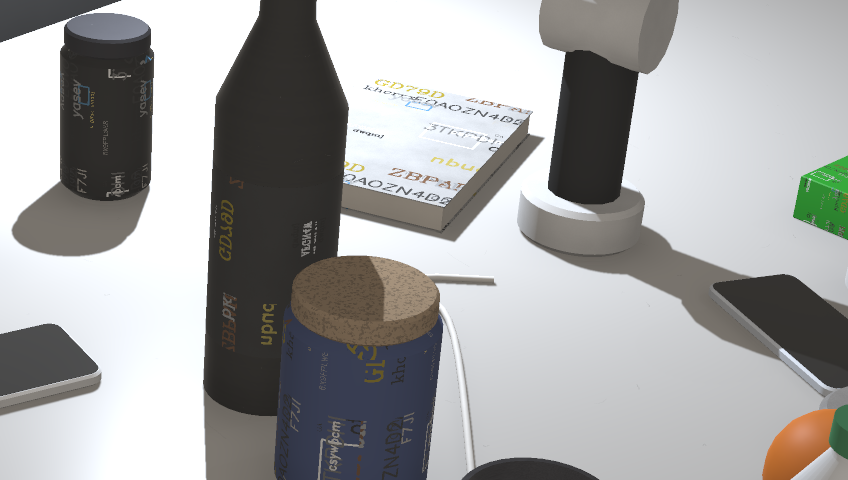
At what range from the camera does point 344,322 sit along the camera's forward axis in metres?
0.909

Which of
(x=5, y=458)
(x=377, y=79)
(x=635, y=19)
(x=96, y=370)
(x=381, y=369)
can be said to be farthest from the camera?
(x=377, y=79)

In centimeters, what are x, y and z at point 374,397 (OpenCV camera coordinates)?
(-2.6, 8.3, 92.4)

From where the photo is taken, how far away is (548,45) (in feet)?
4.114

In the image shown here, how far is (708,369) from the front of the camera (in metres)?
1.150

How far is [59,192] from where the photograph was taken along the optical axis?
1.299 metres

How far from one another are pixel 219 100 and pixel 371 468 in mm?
223

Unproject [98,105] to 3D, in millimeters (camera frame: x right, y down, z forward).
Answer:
(-232, -96, 1253)

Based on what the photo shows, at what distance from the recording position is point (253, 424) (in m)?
1.039

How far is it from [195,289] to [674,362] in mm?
323

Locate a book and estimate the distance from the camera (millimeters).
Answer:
(423, 150), 1378 millimeters

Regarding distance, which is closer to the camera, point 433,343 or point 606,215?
point 433,343

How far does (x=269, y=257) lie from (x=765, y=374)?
354 mm

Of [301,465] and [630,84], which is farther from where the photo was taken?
[630,84]

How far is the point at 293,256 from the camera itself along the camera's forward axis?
1004 millimetres

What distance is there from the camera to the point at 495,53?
1.659 m

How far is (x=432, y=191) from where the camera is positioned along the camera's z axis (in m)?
1.310

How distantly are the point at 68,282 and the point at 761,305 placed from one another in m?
0.475
